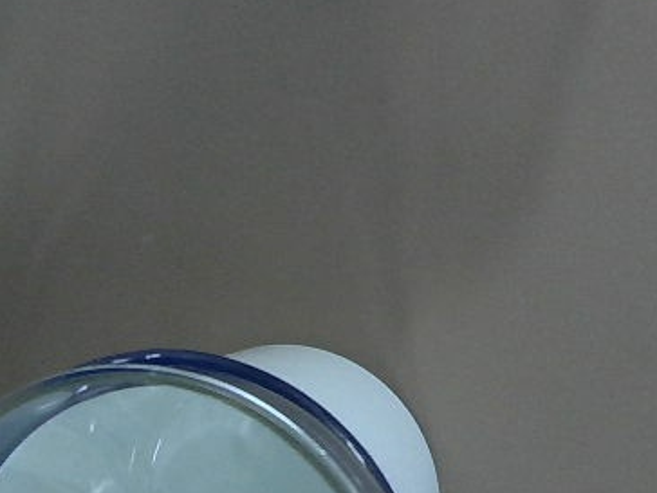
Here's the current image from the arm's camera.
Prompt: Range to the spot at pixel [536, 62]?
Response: Around 259 mm.

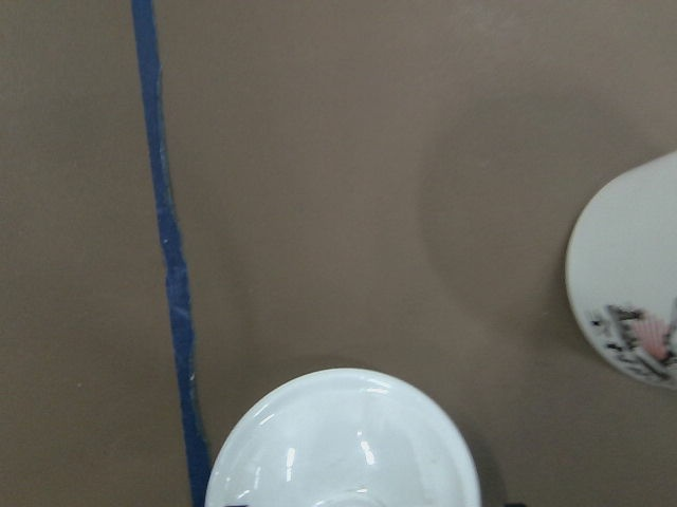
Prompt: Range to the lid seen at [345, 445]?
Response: Around 194 mm.

